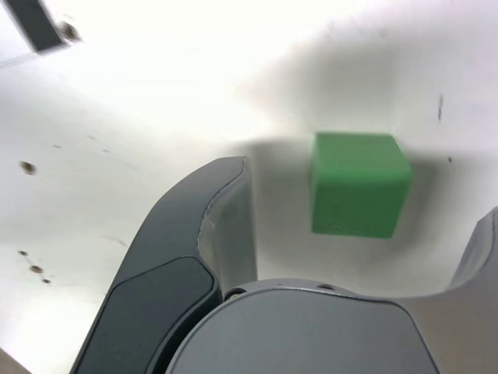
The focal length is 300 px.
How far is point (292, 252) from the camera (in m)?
0.22
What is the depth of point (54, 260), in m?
0.26
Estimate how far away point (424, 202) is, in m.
0.18
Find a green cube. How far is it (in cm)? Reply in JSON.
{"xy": [360, 183], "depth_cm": 13.5}
